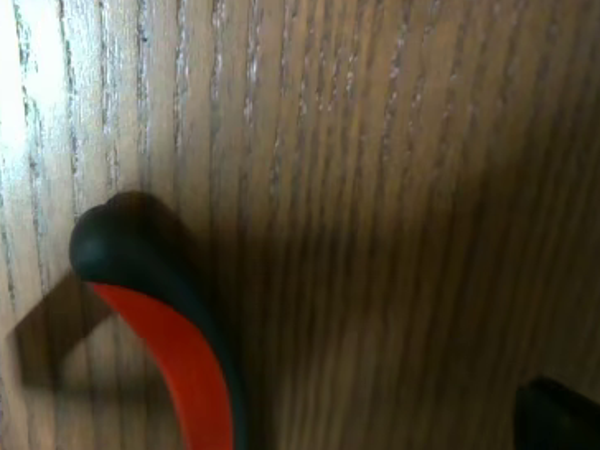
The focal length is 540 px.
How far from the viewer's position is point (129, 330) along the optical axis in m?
0.10

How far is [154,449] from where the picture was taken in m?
0.11

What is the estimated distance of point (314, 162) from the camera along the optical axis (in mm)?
88

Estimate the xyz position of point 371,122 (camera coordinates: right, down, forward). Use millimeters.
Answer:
(11, -16, 86)

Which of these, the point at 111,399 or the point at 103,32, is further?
the point at 111,399

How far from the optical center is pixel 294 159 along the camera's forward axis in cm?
8.7

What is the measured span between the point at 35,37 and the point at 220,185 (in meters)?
0.04

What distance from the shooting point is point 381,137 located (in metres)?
0.09

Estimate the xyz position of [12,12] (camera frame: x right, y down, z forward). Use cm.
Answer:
(-4.2, -3.1, 7.4)

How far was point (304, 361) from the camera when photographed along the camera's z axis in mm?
103

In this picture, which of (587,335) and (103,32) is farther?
(587,335)

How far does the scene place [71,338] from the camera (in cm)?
9.7

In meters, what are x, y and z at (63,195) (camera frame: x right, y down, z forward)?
(-0.039, -0.005, 0.086)

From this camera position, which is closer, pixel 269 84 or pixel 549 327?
pixel 269 84

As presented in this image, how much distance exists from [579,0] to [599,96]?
0.050 feet

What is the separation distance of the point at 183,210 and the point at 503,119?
0.176ft

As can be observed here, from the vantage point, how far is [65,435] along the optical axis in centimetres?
10.7

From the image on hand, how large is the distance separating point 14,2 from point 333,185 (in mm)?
56

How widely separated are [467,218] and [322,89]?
3.3cm

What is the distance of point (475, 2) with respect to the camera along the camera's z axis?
80 millimetres
